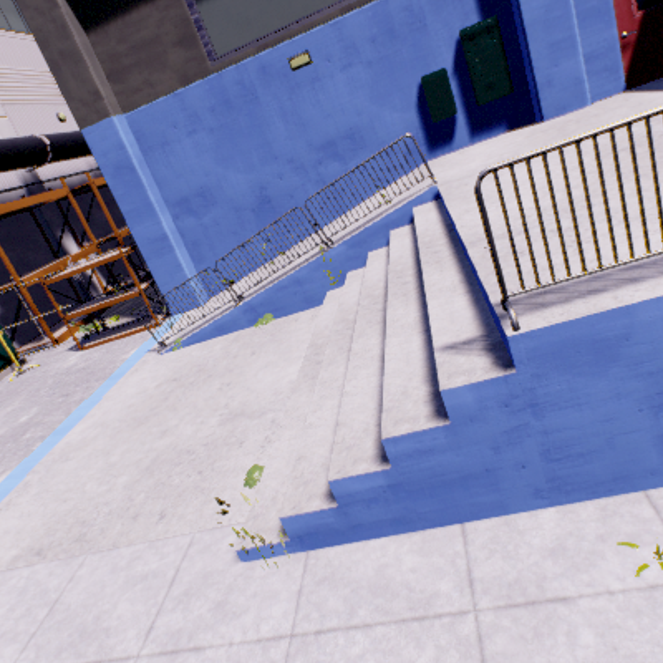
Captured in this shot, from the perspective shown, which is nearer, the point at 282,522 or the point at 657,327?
the point at 657,327

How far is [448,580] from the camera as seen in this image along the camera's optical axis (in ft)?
11.8

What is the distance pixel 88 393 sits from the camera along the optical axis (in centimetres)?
1075

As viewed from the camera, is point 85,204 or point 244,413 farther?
point 85,204

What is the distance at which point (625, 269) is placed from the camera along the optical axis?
12.0 feet

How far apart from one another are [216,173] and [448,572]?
11571 millimetres

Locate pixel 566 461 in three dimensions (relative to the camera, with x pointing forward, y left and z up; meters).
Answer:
(3.69, -1.61, -0.90)

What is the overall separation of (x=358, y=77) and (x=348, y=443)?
33.0 feet

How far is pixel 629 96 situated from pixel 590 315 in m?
9.42

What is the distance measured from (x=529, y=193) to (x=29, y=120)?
21569 millimetres

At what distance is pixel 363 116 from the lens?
40.1 ft

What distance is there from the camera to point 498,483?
383cm

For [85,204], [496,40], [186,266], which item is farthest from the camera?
[85,204]

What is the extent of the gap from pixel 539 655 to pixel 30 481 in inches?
288

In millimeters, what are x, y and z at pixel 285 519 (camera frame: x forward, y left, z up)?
(4190, 364, -1490)

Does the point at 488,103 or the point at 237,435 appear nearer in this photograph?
the point at 237,435

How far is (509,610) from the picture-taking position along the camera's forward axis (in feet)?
10.7

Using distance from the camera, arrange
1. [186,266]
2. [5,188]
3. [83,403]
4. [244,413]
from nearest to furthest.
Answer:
1. [244,413]
2. [83,403]
3. [186,266]
4. [5,188]

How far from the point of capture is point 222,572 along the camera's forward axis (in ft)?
14.4

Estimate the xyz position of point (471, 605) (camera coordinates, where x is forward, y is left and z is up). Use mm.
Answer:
(3365, -877, -1726)

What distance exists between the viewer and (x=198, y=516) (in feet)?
17.8

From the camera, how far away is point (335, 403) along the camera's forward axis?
5.57m

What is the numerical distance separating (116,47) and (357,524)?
495 inches
